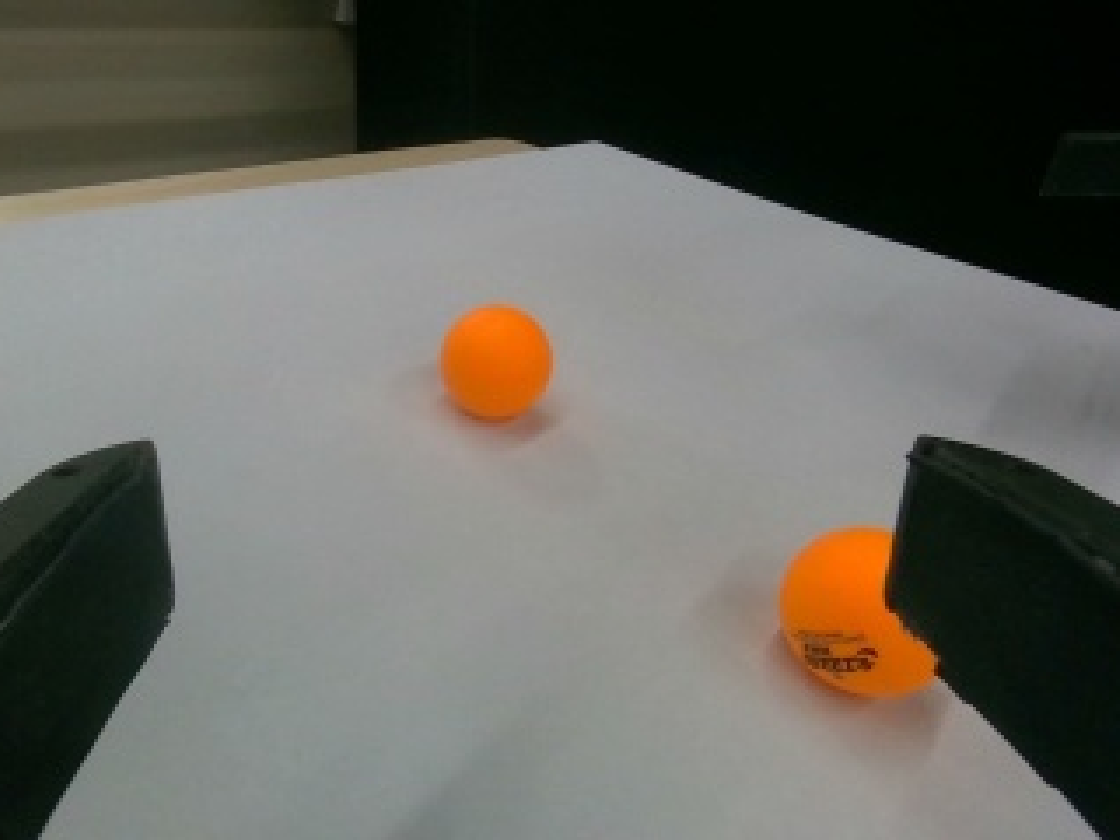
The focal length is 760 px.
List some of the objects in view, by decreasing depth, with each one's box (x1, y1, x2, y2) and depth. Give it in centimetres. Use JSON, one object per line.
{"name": "orange ping pong ball", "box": [441, 304, 553, 420], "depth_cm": 25.6}
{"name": "orange ping pong ball", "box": [780, 528, 938, 696], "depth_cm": 17.3}

